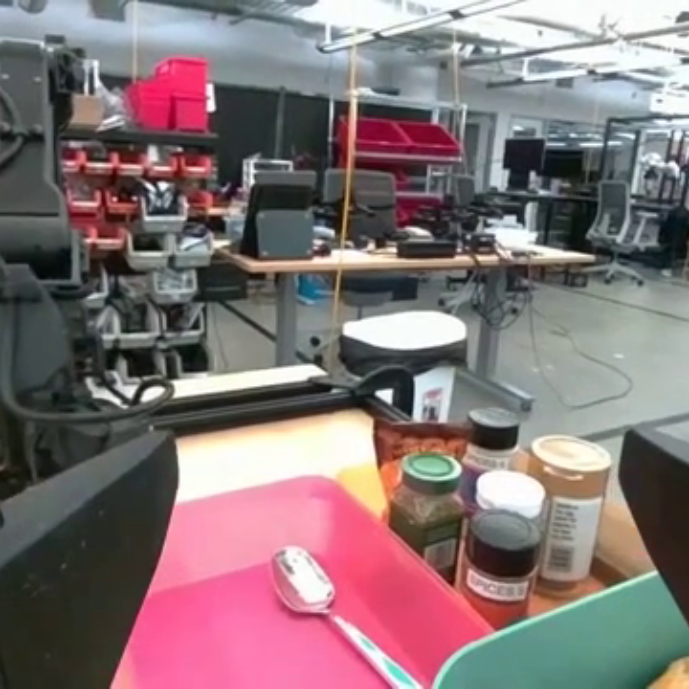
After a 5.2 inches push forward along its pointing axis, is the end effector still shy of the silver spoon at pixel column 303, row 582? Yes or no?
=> yes
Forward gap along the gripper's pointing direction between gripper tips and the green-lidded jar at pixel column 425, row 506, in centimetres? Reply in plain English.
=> The forward offset of the green-lidded jar at pixel column 425, row 506 from the gripper's fingertips along the gripper's pointing direction is 27.5 centimetres.
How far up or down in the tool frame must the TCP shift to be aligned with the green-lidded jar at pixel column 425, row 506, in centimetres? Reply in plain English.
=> For the arm to point straight at the green-lidded jar at pixel column 425, row 506, its up/down shift in the tool frame is 20.1 centimetres down.
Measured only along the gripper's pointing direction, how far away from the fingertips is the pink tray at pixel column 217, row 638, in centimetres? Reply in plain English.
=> Measured along the approach axis, the fingertips are short of the pink tray at pixel column 217, row 638 by 23.1 centimetres.
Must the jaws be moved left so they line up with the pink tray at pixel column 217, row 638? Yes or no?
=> yes
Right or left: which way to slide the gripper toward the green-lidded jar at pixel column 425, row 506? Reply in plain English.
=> Compared with the jaws, the green-lidded jar at pixel column 425, row 506 is off to the right.
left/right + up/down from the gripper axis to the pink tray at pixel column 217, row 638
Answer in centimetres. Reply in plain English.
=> To center the pink tray at pixel column 217, row 638 on the tool axis, the gripper moves 9.4 centimetres left and 27.8 centimetres down.
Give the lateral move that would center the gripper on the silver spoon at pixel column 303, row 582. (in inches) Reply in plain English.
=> Measured sideways from the fingers, the position of the silver spoon at pixel column 303, row 582 is 1.5 inches left.
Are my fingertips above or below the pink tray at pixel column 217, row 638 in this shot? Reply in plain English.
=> In the shot, the fingertips are above the pink tray at pixel column 217, row 638.
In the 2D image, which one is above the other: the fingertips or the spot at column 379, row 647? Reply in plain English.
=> The fingertips appear above the spot at column 379, row 647 in the 2D image.
